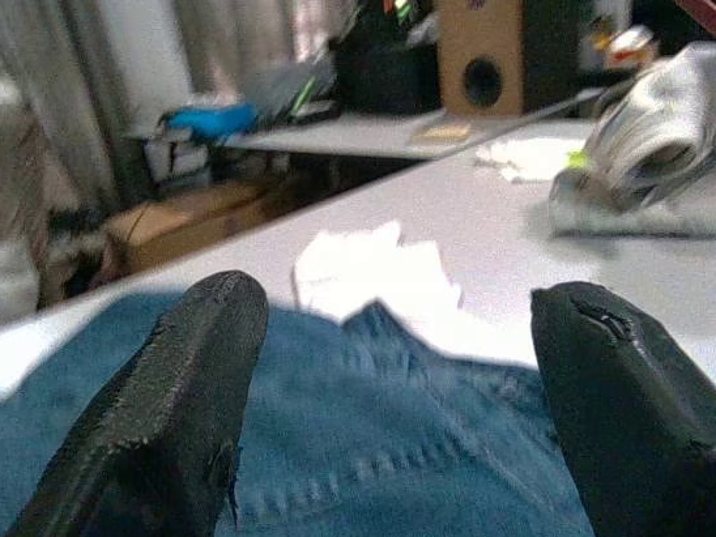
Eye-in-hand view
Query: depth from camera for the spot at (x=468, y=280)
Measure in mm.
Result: 496 millimeters
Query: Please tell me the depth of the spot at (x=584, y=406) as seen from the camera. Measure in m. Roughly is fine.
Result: 0.08 meters
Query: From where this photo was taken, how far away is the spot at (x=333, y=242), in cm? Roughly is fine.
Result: 61 centimeters
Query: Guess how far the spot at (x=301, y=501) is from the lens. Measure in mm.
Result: 155 millimeters
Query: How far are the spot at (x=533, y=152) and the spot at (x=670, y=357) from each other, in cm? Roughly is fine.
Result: 84 centimeters
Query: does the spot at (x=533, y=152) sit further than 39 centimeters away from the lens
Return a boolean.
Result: true
